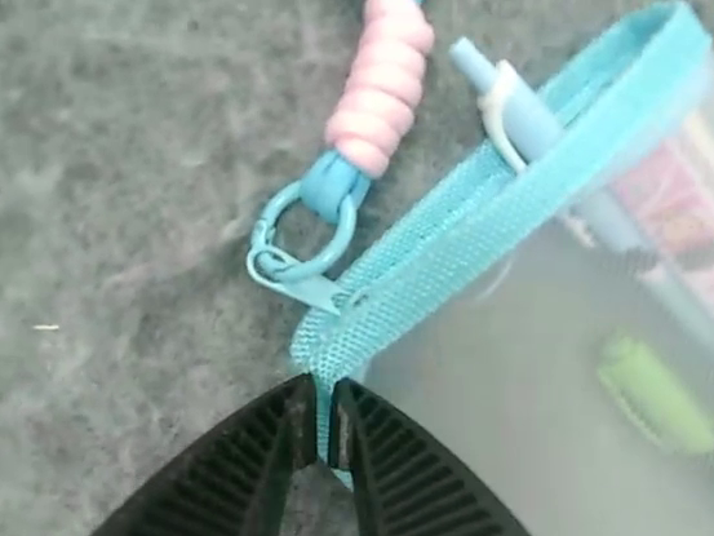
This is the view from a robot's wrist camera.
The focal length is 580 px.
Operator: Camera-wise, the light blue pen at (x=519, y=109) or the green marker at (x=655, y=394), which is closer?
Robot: The light blue pen is the nearer one.
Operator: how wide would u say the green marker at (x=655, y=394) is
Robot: 0.017 metres or so.
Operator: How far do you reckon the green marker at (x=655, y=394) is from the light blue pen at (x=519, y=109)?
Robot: Looks like 0.086 metres.
